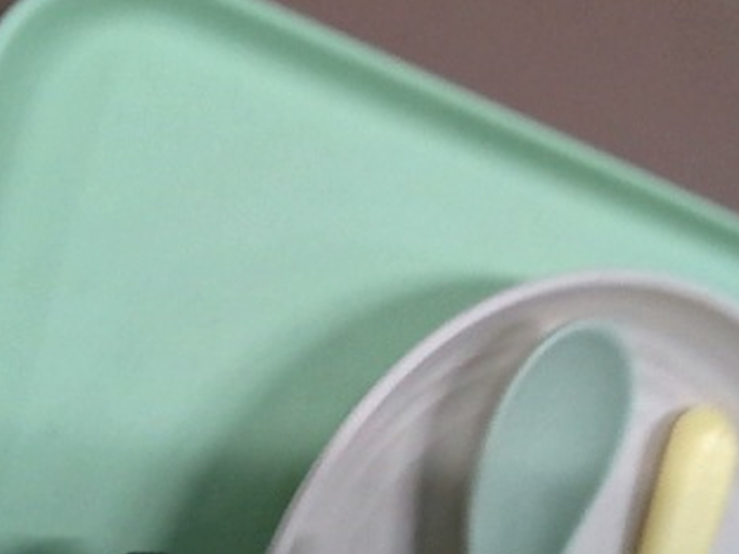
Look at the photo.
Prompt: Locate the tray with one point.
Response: column 155, row 256

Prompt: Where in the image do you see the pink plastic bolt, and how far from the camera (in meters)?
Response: Not in this picture

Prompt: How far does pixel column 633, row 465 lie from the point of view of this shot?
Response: 0.228m

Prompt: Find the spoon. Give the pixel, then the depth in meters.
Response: column 560, row 424, 0.211m

